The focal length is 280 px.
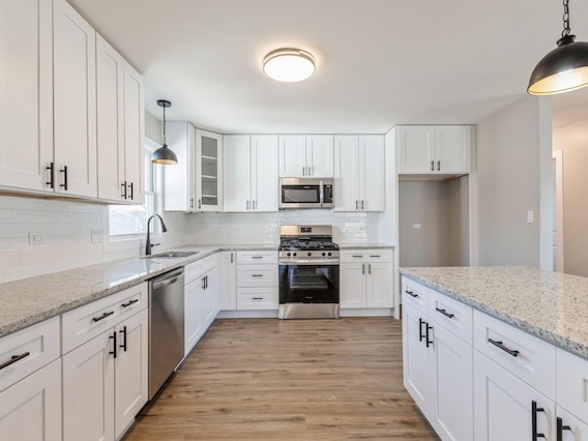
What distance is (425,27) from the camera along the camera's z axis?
1.73m

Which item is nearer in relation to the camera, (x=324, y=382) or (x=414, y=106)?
(x=324, y=382)

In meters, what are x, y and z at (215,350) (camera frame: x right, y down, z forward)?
(-0.76, 1.26, 2.71)

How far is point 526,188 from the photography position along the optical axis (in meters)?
2.68

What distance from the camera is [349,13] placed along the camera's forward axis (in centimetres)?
161

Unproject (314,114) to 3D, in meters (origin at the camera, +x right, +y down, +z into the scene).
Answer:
(0.23, -1.21, 3.16)

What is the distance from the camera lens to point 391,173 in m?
3.62

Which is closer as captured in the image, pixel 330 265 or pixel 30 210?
pixel 30 210

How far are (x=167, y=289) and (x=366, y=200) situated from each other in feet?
9.17

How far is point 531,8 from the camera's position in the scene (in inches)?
62.1

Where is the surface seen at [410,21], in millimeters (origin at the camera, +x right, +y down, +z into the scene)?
(704, -1202, 1671)

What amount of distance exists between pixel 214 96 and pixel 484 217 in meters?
3.32

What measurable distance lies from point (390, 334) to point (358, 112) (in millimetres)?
2478

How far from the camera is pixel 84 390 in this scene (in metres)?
1.24

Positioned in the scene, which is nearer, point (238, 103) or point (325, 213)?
point (238, 103)

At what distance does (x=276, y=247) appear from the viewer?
3.59 metres

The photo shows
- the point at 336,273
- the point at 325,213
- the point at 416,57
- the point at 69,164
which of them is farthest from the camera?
the point at 325,213

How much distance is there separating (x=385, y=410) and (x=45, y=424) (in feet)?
5.90

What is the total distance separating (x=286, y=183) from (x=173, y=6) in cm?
244

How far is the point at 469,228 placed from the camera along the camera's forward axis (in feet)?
11.3

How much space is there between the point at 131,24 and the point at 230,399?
2.54 meters

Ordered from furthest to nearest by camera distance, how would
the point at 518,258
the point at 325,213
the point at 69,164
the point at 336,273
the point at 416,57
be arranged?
the point at 325,213 → the point at 336,273 → the point at 518,258 → the point at 416,57 → the point at 69,164

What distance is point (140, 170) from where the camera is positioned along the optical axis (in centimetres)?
227
